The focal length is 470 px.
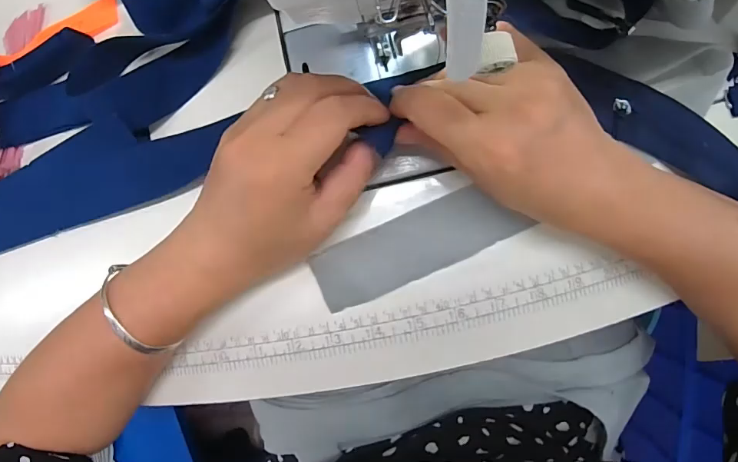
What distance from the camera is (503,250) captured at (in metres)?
0.278

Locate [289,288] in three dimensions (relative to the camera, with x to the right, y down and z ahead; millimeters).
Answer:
(-49, 36, 290)

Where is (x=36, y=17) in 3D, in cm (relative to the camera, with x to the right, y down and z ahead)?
(-30.0, -18.7, 31.5)

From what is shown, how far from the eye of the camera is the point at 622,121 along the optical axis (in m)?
0.269

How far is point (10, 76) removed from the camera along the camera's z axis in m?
0.280

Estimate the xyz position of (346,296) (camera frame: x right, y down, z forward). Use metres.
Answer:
(-0.014, 0.040, 0.289)

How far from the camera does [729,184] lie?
23.9 centimetres

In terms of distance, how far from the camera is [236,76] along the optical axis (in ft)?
0.980

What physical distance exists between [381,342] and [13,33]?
42.6 cm

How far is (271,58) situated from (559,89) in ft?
0.617

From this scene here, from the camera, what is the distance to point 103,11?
1.020ft

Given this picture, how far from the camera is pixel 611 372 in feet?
1.295

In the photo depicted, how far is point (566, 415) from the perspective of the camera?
1.395ft

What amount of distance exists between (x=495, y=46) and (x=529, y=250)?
0.152 metres

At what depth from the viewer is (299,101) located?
21.3cm
